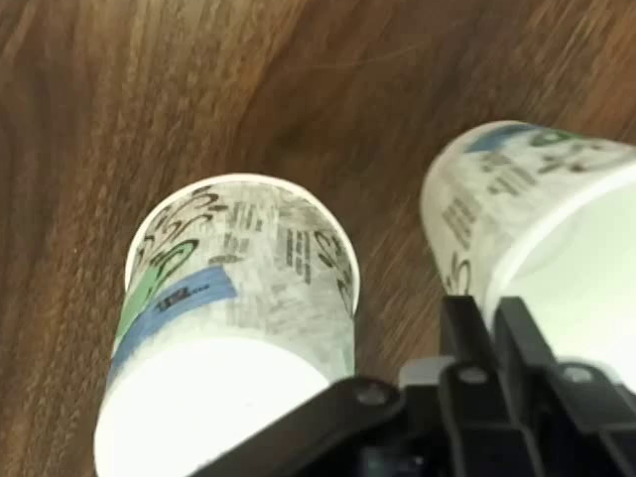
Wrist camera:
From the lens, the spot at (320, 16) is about 256 mm away.
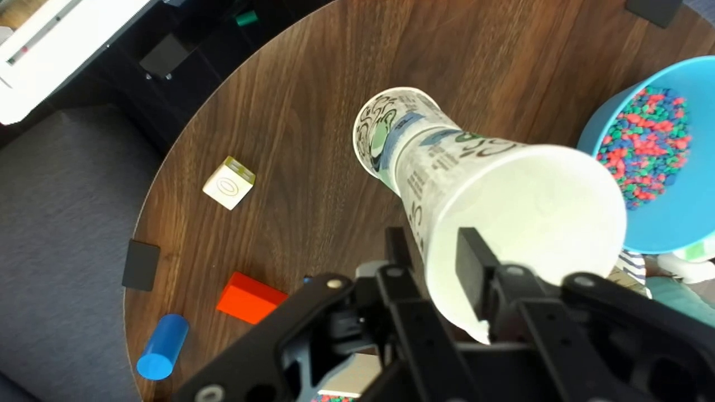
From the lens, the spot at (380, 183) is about 399 mm away.
